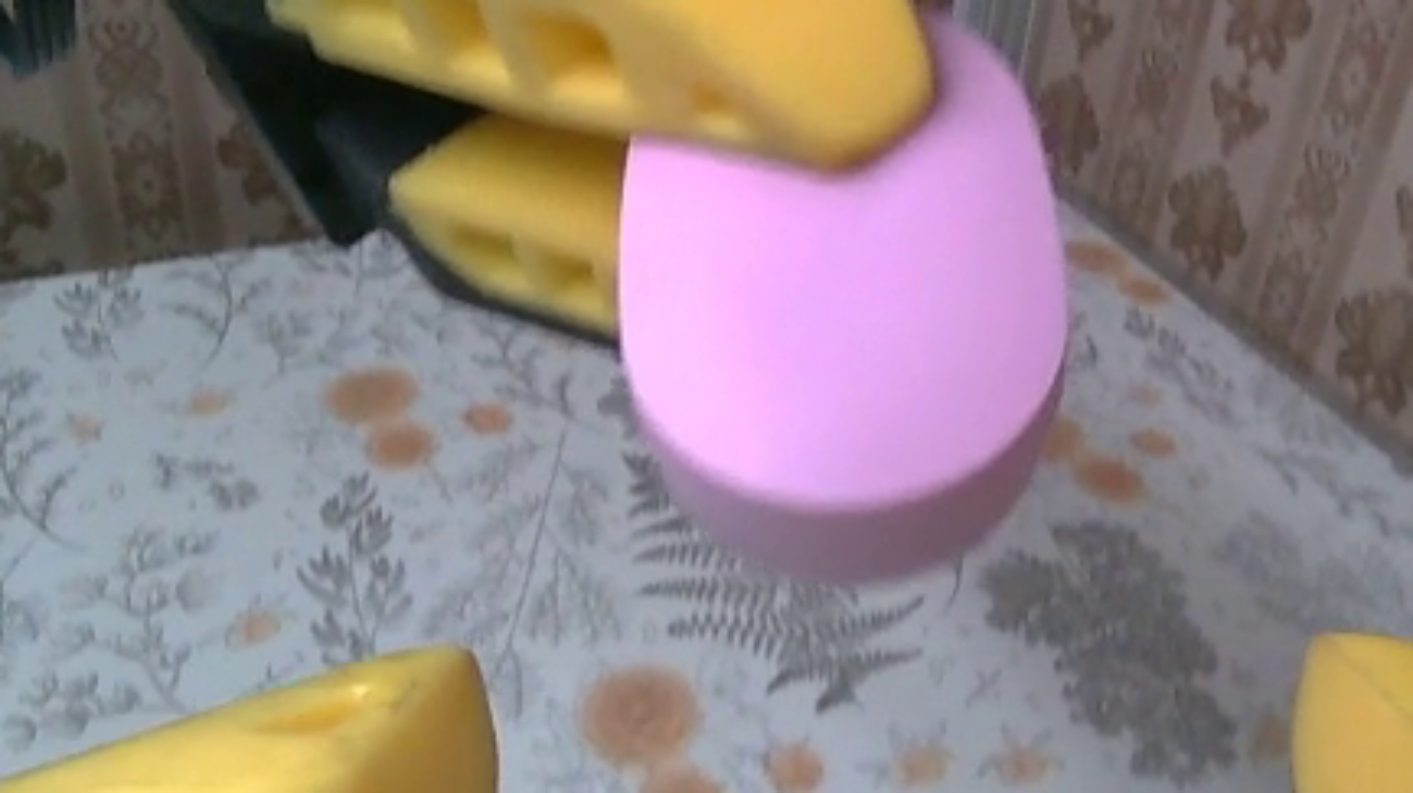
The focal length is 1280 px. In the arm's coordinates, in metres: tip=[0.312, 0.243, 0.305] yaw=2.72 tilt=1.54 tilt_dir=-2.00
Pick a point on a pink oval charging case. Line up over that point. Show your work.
Pink oval charging case: at (846, 341)
Where the gripper would land: below the picture
Gap right in the picture: about -0.005 m
Gap up in the picture: about 0.022 m
Picture right, in the arm's axes = (cos(yaw), sin(yaw)) = (cos(2.72), sin(2.72)) = (-0.912, 0.409)
Picture up, in the arm's axes = (-sin(yaw), cos(yaw)) = (-0.409, -0.912)
Move = gap right * picture right + gap up * picture up = -0.005 * (-0.912, 0.409) + 0.022 * (-0.409, -0.912) = (-0.004, -0.022) m
Target = tip + move = (0.312, 0.243) + (-0.004, -0.022) = (0.308, 0.221) m
Distance to move = sqrt((-0.004)^2 + (-0.022)^2) = 0.022 m
Lined up before the move (within 0.02 m)? 0.022 >= 0.02, so no
